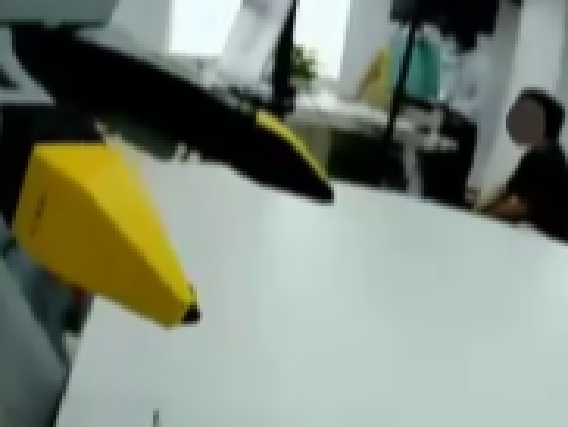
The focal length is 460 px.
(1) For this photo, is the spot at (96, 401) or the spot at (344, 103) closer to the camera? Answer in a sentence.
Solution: Of the spot at (96, 401) and the spot at (344, 103), the camera is closer to the spot at (96, 401).
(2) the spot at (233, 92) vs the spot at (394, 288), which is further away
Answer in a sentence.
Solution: Checking the spot at (233, 92) against the spot at (394, 288), the farther from the camera turns out to be the spot at (233, 92).
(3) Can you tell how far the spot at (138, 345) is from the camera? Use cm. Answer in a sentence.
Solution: Seen from the camera, the spot at (138, 345) lies at a depth of 25.6 cm.
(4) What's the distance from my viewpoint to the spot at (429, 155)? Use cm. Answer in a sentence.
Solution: The spot at (429, 155) is at a depth of 240.8 cm.
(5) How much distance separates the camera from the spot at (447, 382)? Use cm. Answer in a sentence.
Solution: Relative to the camera, the spot at (447, 382) sits at a depth of 29.0 cm.
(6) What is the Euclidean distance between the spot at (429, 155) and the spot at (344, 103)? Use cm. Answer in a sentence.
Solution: The spot at (429, 155) and the spot at (344, 103) sit about 63.8 cm from each other.
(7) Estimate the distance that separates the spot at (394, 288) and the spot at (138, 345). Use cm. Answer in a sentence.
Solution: The straight-line distance between the spot at (394, 288) and the spot at (138, 345) is 24.3 cm.
